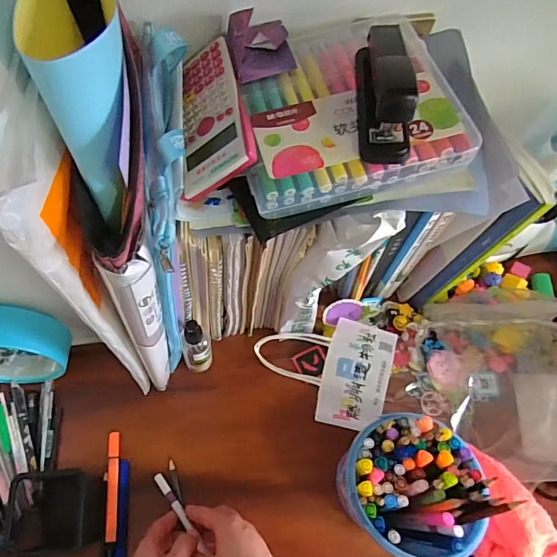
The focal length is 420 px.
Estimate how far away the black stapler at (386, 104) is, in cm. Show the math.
Endpoints: (384, 25), (390, 164)
Actual span ≈ 11.4 cm
Apparent span = √((390 − 384)² + (164 − 25)²) = 139 px
Depth = focal length × actual span ÷ apparent span = 420 × 11.4 ÷ 139 = 34.4 cm
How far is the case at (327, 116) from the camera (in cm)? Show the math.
Endpoints: (247, 179), (466, 111)
Actual span ≈ 21.1 cm
Apparent span = √((466 − 247)² + (179 − 111)²) = 229 px
Depth = focal length × actual span ÷ apparent span = 420 × 21.1 ÷ 229 = 38.7 cm
